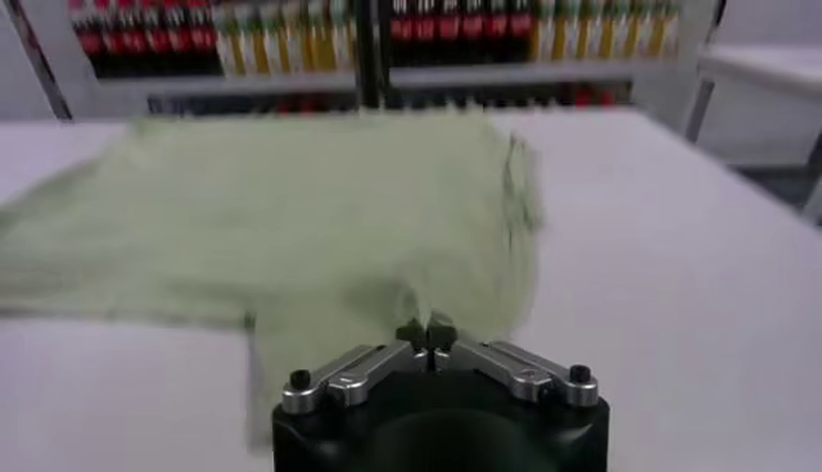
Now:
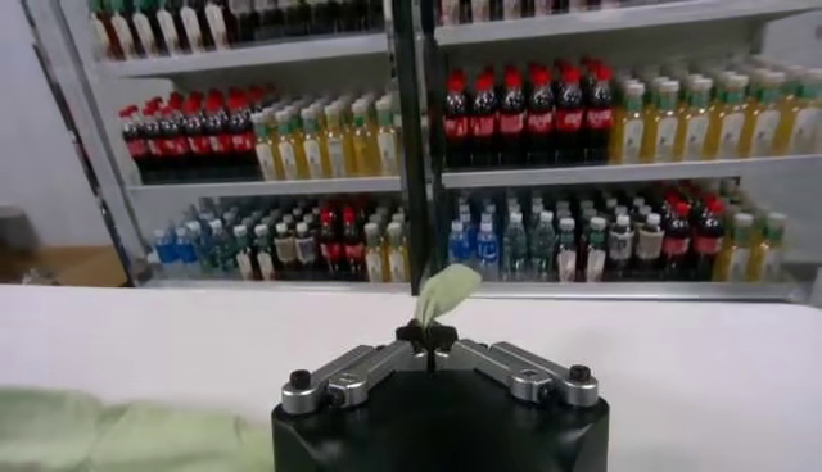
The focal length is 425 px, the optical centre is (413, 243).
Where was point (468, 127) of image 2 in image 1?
[412, 31]
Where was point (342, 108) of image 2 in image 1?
[298, 11]
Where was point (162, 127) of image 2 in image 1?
[117, 22]
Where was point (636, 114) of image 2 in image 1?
[549, 19]
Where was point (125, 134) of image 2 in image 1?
[76, 27]
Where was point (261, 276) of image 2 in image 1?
hidden
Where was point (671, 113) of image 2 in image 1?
[575, 21]
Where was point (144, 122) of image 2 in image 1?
[97, 15]
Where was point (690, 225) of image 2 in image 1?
hidden
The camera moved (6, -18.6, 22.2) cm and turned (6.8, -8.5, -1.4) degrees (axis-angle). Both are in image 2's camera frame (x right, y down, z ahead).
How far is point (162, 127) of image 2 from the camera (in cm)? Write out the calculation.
Same point in image 1: (117, 22)
Lens distortion: small
With the camera's turn undone = (117, 22) rotated by (-6.8, 8.5, 1.4) degrees = (218, 92)
Disparity in x = 218 - 162 = 56 px
Pixels from centre = 218 - 413 = -195 px
Depth = (focal length * move right - pixels from centre * move ahead) / disparity = (425 * 6 - (-195) * 22.2) / 56 = (2550 - (-4329)) / 56 = 6879 / 56 = 122.8 cm
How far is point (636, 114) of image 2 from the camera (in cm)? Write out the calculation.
Same point in image 1: (549, 19)
Lens distortion: small
With the camera's turn undone = (549, 19) rotated by (-6.8, 8.5, 1.4) degrees = (618, 73)
Disparity in y = 73 - 114 = -41 px
Pixels from centre = 73 - 243 = -170 px
Depth = (focal length * move down - pixels from centre * move ahead) / disparity = (425 * (-18.6) - (-170) * 22.2) / (-41) = (-7905 - (-3774)) / (-41) = -4131 / (-41) = 100.8 cm
